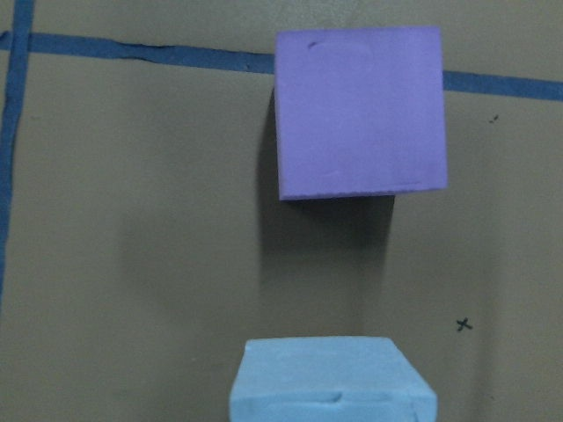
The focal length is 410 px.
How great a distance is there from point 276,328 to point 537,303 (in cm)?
12.7

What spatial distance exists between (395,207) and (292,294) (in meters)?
0.064

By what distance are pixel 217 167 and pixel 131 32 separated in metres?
0.075

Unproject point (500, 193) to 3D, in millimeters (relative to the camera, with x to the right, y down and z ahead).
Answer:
(106, -8, 197)

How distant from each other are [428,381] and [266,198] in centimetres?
11.7

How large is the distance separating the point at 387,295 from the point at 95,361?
0.140m

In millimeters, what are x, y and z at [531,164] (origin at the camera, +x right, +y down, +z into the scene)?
(121, -22, 197)

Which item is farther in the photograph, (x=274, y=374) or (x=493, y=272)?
(x=493, y=272)

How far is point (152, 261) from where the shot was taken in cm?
18.9

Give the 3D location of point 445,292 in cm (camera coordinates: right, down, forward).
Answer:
(7.8, 4.0, 19.5)

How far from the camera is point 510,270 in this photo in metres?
0.197

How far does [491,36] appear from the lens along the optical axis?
197mm

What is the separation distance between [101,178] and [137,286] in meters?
0.053

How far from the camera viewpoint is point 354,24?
0.194 m

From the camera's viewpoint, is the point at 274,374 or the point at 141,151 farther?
the point at 141,151

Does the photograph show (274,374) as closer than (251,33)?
Yes

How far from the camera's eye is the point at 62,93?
0.188 meters

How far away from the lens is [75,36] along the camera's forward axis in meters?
0.188

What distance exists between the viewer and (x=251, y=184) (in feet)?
0.628

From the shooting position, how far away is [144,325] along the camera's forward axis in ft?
0.620

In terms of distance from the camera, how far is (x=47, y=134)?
0.188 metres
